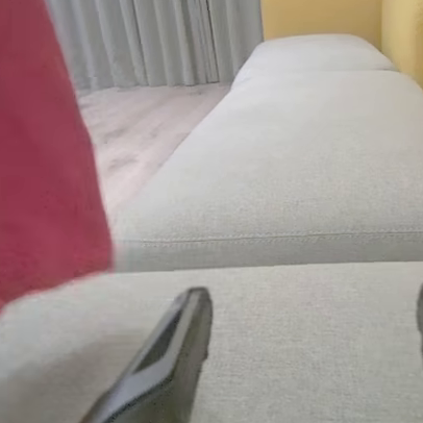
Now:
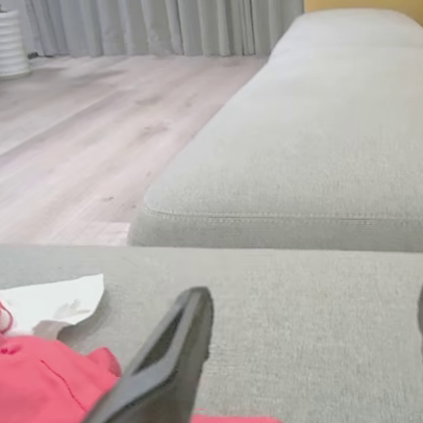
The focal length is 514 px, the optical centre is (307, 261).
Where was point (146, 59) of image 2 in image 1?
[111, 92]
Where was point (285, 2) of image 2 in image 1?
[245, 30]
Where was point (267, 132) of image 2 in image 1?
[229, 159]
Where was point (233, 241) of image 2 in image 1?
[202, 262]
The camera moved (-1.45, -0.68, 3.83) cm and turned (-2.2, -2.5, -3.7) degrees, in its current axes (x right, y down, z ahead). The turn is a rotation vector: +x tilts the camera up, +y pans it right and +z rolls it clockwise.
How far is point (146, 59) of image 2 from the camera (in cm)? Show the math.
In image 1: (111, 92)
Lens distortion: small
With the camera's turn undone = (111, 92) rotated by (2.2, 2.5, 3.7) degrees = (146, 61)
Parallax in y = 61 - 59 = 2 px, too small to triangulate
Depth by eye ~ 353.3 cm
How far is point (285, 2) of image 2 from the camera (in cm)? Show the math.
In image 1: (245, 30)
Lens distortion: small
With the camera's turn undone = (245, 30) rotated by (2.2, 2.5, 3.7) degrees = (283, 4)
Parallax in x = 283 - 285 = -2 px, too small to triangulate
Depth by eye ~ 343.4 cm
